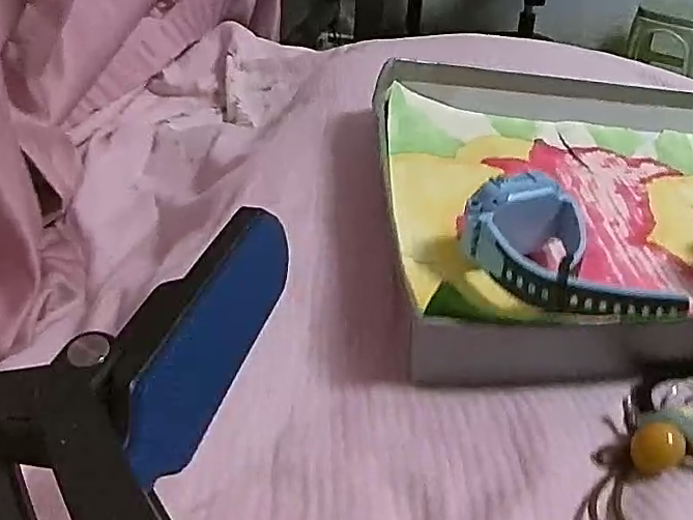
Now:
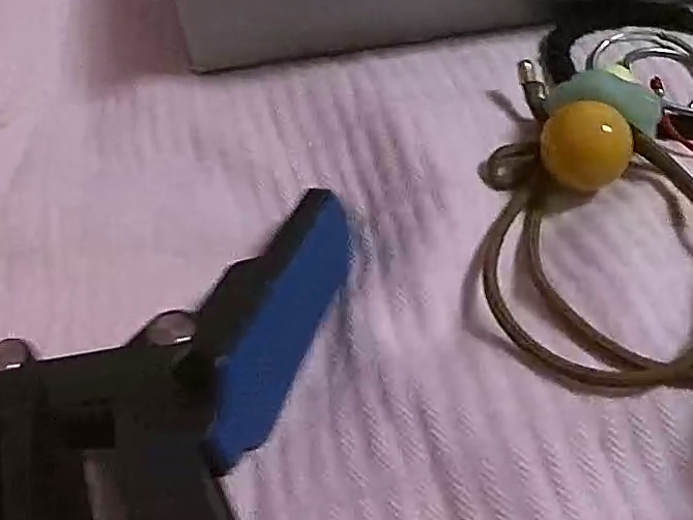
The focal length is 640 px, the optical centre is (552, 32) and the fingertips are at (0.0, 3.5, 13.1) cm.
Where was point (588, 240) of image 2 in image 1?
[651, 497]
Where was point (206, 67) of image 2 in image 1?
[419, 382]
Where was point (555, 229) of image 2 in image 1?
[632, 491]
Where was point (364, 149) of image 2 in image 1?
[521, 441]
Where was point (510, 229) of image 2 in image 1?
[606, 487]
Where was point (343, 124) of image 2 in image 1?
[509, 426]
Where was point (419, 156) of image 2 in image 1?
[553, 448]
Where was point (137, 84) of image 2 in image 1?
[371, 386]
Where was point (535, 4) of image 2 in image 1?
[631, 364]
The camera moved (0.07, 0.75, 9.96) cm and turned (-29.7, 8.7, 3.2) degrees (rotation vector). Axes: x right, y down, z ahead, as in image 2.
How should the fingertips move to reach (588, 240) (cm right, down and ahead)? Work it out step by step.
In image 1: (651, 497)
Lens distortion: too large to triangulate
Depth by eye: about 11.4 cm
Right of the camera: about 0.7 cm
Down from the camera: about 3.9 cm
From the fingertips = (right, down, depth) - fingertips = (0.7, 3.9, 11.4) - (0.0, 3.5, 13.1) = (0.7, 0.4, -1.7) cm
Would the fingertips close on that exact spot? yes
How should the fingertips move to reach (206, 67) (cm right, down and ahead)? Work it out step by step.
In image 1: (419, 382)
Lens distortion: too large to triangulate
Depth by eye: about 12.9 cm
Right of the camera: about -7.8 cm
Down from the camera: about 0.8 cm
From the fingertips = (right, down, depth) - fingertips = (-7.8, 0.8, 12.9) - (0.0, 3.5, 13.1) = (-7.8, -2.7, -0.2) cm
Would the fingertips close on that exact spot? no
